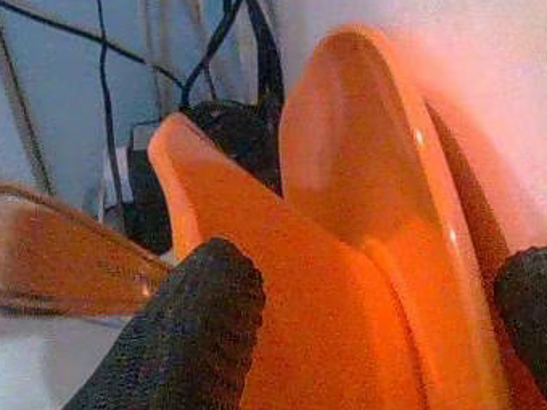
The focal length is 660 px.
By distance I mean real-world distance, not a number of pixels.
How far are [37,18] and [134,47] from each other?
75 mm

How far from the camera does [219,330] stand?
85mm

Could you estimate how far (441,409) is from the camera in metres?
0.175

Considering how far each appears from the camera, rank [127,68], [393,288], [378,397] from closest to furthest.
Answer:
[378,397]
[393,288]
[127,68]

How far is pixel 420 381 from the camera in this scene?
18.7 centimetres

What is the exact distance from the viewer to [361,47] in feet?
0.595

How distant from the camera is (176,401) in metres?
0.070

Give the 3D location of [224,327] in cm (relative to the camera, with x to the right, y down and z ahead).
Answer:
(-0.6, 1.6, 8.7)

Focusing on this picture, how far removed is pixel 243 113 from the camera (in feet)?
1.355

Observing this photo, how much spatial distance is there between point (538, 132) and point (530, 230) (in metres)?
0.019

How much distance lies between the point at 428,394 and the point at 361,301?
0.034 meters

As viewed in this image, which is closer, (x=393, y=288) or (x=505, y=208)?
(x=505, y=208)

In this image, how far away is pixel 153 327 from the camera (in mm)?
79

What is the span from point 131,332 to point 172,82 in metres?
0.526

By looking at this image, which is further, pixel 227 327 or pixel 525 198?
pixel 525 198

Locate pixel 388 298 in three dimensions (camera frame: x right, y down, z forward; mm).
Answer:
(37, 30, 202)

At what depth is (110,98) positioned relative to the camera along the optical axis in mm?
593

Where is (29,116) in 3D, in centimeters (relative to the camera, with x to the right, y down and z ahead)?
(-20.9, -7.6, 59.3)

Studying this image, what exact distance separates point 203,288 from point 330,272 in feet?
0.360

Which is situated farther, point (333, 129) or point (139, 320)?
point (333, 129)

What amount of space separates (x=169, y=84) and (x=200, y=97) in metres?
0.032

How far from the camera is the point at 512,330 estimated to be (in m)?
0.101

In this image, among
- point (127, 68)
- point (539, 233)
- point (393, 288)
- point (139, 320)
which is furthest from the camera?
point (127, 68)
